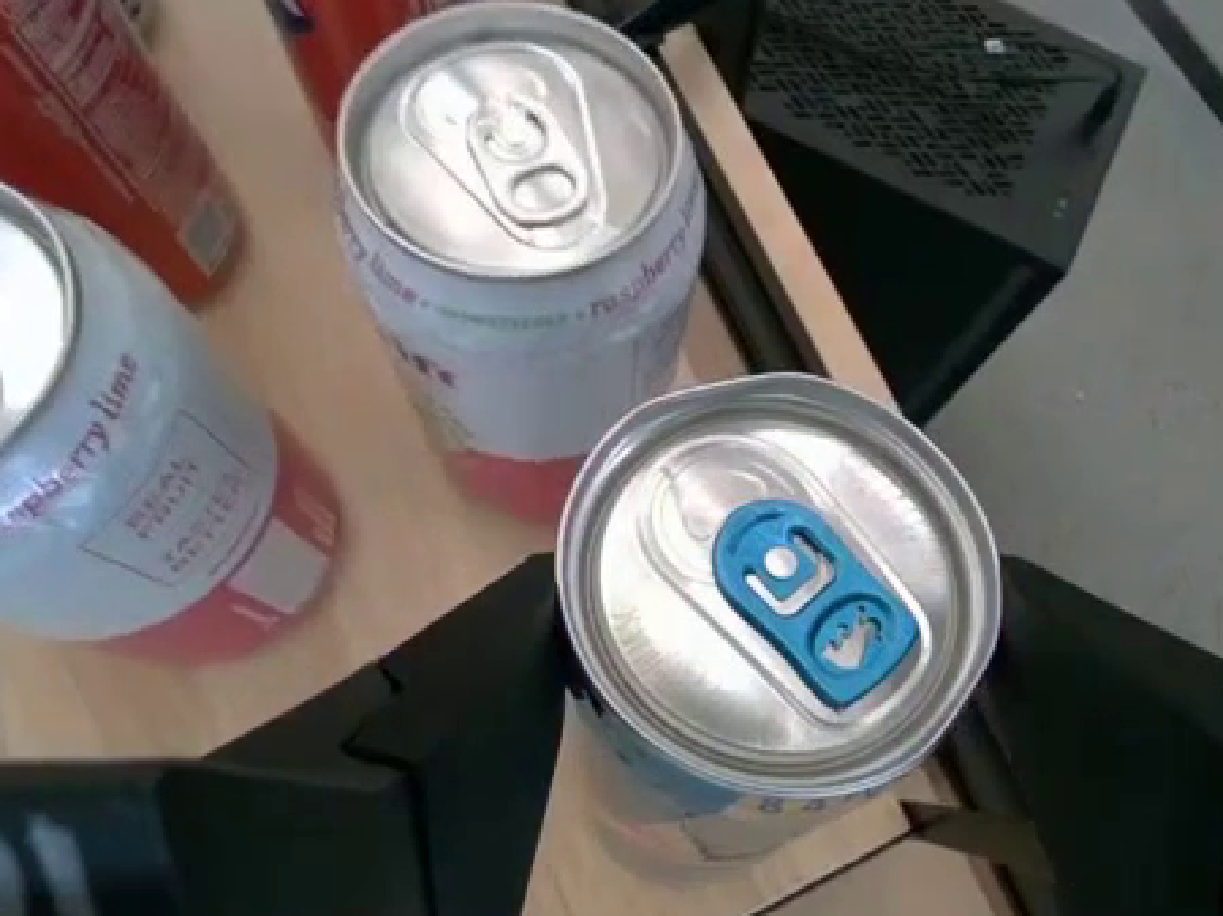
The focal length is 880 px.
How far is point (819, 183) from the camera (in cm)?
72.6
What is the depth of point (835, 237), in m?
0.770
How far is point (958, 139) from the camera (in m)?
0.721
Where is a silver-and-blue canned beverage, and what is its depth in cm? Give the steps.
Position in the image: (778, 558)
Endpoints: (571, 638), (997, 590)
Size in pixels = √((997 - 571)² + (638 - 590)²) = 429 px
Real size ≈ 4.7 cm
Distance = focal length × real size / size in pixels = 880 × 4.7 / 429 = 9.6 cm
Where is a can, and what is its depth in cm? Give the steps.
Position in the image: (517, 164)
Endpoints: (378, 319), (700, 174)
Size in pixels = √((700 - 378)² + (319 - 174)²) = 353 px
Real size ≈ 5.9 cm
Distance = focal length × real size / size in pixels = 880 × 5.9 / 353 = 14.7 cm
